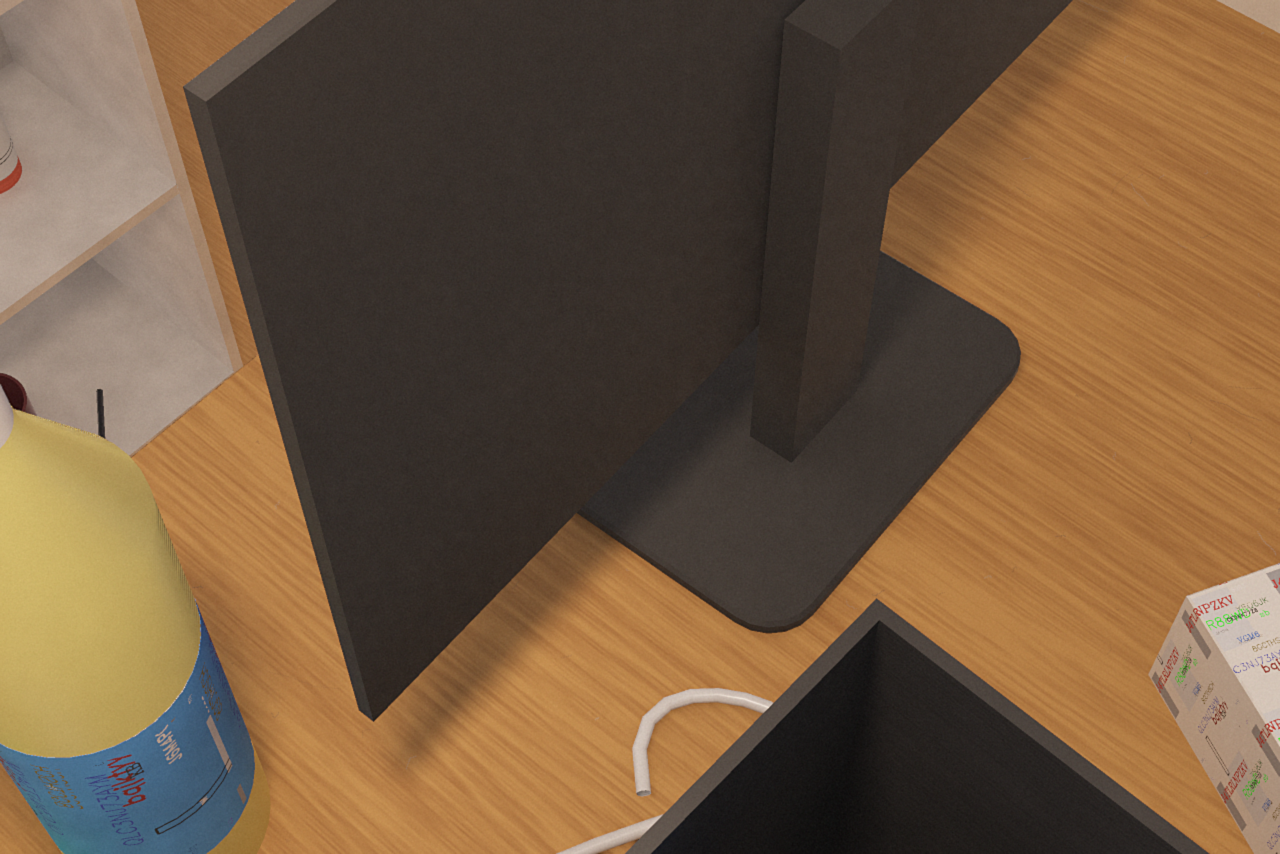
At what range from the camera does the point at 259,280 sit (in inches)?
19.92

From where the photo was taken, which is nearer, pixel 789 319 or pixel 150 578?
pixel 150 578

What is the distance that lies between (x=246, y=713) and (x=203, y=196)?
4.366 ft

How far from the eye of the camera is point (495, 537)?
0.73 metres

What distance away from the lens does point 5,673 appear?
1.973ft

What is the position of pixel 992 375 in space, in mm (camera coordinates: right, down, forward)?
(175, -25, 927)

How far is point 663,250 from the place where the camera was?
71.1cm

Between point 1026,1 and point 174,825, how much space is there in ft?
1.77

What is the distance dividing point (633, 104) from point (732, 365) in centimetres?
31.7

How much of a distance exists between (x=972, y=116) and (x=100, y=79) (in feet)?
2.97

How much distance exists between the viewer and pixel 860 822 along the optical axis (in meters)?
0.73

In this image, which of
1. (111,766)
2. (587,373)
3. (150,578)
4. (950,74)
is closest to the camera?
(150,578)

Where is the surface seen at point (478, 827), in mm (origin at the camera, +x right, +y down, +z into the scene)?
(-69, 172, 803)

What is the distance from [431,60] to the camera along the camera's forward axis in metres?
0.52

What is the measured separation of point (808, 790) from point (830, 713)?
55mm

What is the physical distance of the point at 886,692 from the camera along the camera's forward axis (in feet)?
2.10

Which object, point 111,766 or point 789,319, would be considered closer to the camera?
point 111,766

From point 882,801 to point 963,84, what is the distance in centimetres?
36.1

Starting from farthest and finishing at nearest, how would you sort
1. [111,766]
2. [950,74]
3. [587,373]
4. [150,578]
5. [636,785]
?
1. [950,74]
2. [636,785]
3. [587,373]
4. [111,766]
5. [150,578]

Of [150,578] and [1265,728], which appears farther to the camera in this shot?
[1265,728]

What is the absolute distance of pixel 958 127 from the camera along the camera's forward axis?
1036mm

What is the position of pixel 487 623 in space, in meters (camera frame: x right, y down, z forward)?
(-0.070, 0.090, 0.860)

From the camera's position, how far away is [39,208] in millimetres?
1668
